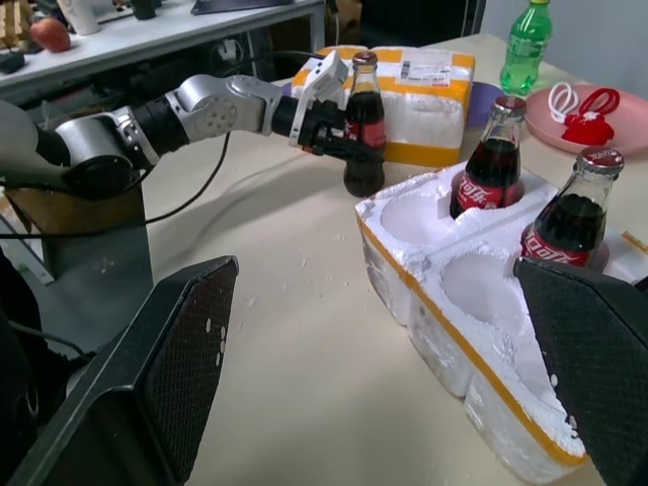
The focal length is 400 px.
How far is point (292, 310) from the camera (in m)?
0.414
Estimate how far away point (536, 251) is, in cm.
30.9
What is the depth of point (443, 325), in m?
0.290
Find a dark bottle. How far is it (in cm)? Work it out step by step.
Pixel: (489, 179)
Endpoints: (481, 208), (509, 96)
Size in the image = sqrt((509 - 481)^2 + (208 - 96)^2) = 115 px
True size ≈ 9.6 cm
Distance from the camera = focal length * true size / size in the image = 400 * 9.6 / 115 = 33.4 cm
